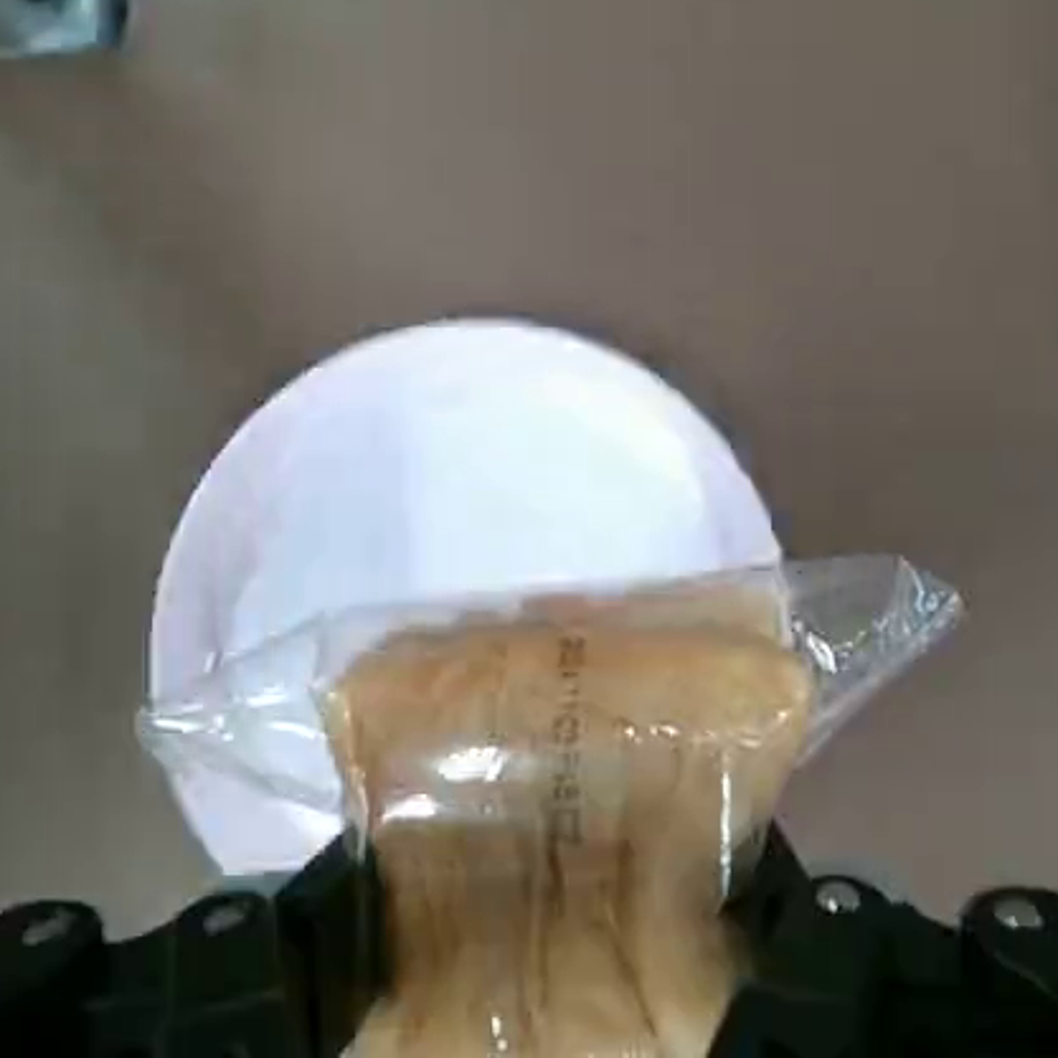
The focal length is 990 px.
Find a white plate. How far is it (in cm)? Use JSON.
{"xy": [465, 478], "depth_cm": 29.5}
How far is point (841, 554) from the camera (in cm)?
29.2
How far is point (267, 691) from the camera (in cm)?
19.3
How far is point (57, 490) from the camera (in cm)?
30.7
